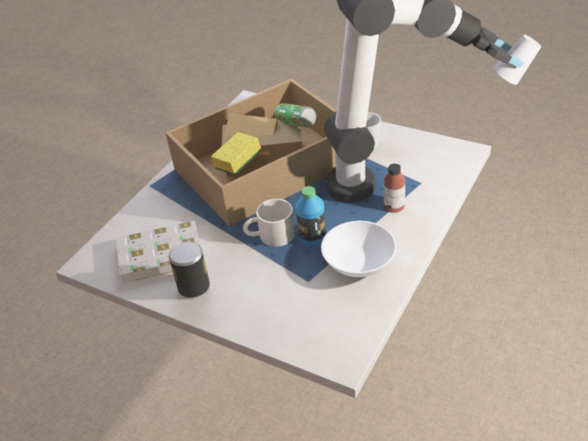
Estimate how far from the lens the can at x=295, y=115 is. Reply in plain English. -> Relative to the camera, the can at x=295, y=115 sits at a depth of 1.89 m.
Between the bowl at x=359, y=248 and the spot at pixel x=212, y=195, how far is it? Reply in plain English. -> The direct distance between the spot at pixel x=212, y=195 and the bowl at x=359, y=248 works out to 0.39 m.
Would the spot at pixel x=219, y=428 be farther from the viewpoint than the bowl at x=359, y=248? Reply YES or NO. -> YES.
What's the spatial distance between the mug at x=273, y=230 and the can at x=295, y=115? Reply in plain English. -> The actual distance between the mug at x=273, y=230 and the can at x=295, y=115 is close to 0.35 m.
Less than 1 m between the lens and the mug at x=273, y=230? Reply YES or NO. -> NO.
